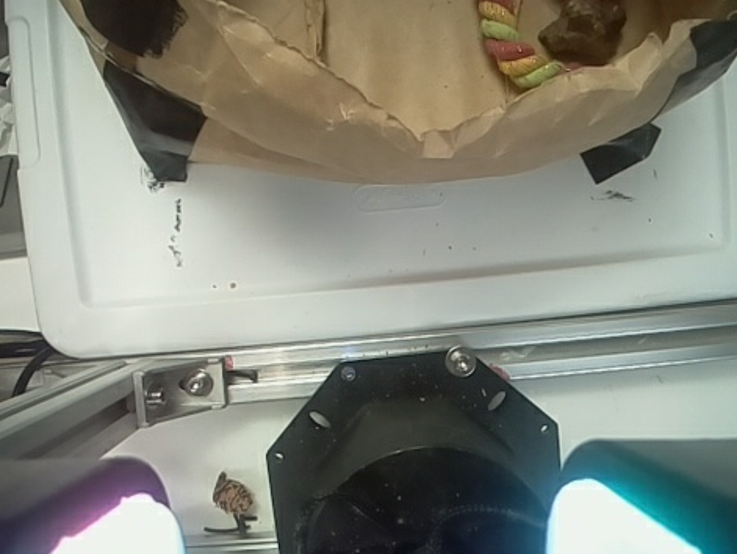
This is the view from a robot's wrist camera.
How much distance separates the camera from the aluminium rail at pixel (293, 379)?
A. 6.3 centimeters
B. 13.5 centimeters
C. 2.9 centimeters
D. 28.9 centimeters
D
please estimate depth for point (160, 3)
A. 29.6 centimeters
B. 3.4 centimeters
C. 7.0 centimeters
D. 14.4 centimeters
D
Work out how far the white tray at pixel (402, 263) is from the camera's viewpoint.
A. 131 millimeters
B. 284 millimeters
B
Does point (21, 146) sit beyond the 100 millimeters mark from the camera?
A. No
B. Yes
B
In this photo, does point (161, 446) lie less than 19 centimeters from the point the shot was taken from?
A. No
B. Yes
A
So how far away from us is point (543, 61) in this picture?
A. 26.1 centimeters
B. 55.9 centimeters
A
